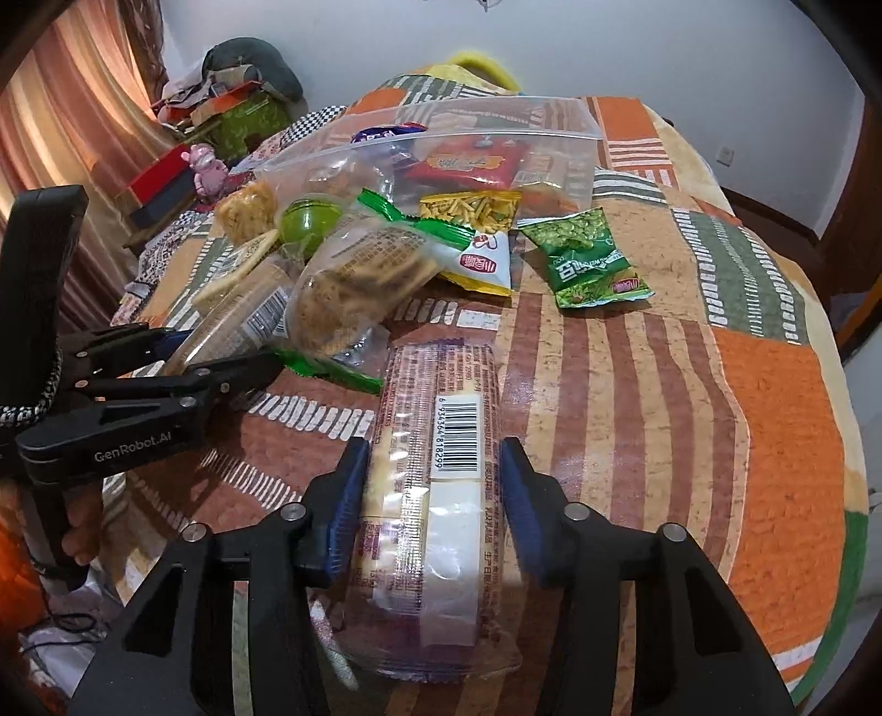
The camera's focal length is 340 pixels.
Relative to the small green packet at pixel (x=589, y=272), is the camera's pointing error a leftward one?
Yes.
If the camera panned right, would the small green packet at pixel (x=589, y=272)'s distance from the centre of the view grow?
No.
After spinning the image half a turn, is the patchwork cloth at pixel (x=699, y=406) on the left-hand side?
Yes.
